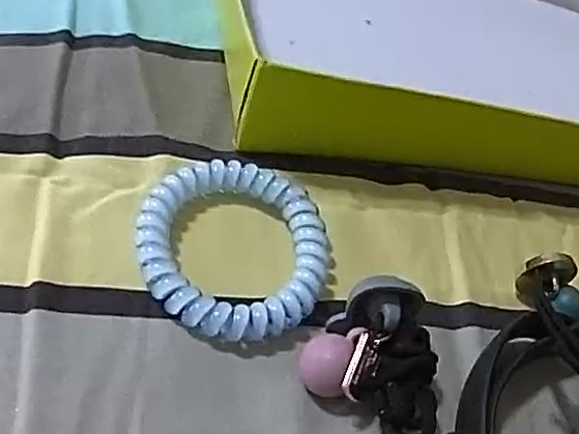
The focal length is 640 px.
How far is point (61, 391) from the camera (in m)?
0.143
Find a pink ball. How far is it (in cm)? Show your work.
Pixel: (323, 358)
Edges: (315, 395), (331, 333)
Size in pixels = √((331 − 315)² + (395 − 333)²) = 64 px
Real size ≈ 1.5 cm
Distance = focal length × real size ÷ size in pixels = 640 × 1.5 ÷ 64 = 15.0 cm
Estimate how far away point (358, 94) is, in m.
0.173
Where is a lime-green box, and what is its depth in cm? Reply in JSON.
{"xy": [387, 27], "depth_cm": 24.5}
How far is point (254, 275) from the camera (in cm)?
17.0
